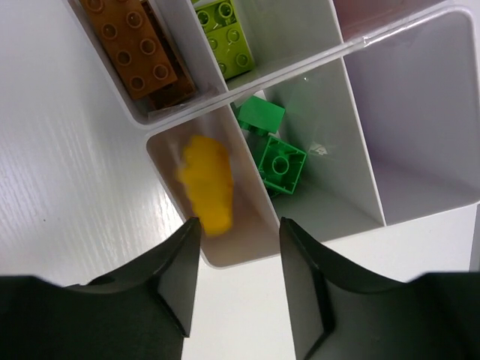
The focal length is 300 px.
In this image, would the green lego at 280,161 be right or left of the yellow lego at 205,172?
right
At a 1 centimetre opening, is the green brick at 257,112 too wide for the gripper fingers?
yes
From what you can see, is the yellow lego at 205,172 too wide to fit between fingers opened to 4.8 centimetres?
no
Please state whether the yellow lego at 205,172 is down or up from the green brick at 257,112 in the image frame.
down
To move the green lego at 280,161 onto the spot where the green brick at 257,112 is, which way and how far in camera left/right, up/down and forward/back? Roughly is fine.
2 centimetres to the left, then 3 centimetres up, then 1 centimetre back
